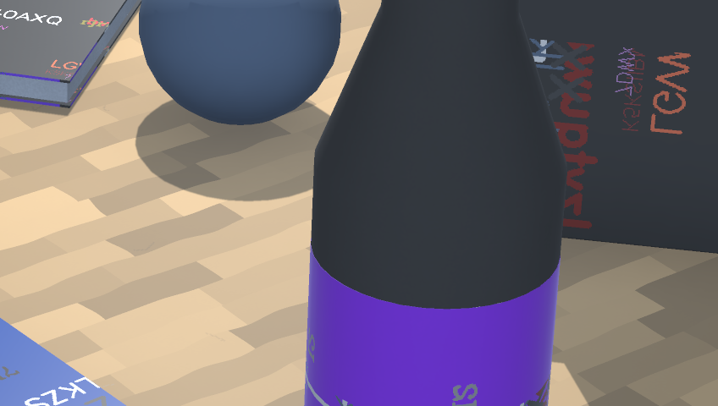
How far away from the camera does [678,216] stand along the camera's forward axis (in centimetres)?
94.0

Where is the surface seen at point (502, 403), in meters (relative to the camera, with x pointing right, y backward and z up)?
(0.034, -0.698, -0.048)

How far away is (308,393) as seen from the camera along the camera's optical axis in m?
0.717

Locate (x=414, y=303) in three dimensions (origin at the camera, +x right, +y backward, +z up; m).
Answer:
(0.013, -0.680, -0.023)

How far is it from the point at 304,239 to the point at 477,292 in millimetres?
267

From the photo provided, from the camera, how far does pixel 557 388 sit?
86.9cm

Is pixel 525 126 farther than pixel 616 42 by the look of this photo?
No

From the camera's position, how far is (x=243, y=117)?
0.991 metres

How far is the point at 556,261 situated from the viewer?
697mm

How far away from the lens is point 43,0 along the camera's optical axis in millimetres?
1070

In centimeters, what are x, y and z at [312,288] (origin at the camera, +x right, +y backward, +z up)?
(-1.1, -70.3, -2.1)

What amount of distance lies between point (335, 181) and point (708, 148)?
0.898 ft

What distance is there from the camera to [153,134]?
3.292 feet

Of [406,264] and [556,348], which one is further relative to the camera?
[556,348]

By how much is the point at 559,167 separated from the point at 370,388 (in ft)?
0.226

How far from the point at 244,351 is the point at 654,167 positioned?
0.149 meters

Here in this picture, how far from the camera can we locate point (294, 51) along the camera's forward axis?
3.202 ft

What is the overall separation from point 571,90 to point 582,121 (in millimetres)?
11

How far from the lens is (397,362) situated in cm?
68.8

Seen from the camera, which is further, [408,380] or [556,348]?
[556,348]

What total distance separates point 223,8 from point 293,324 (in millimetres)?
127
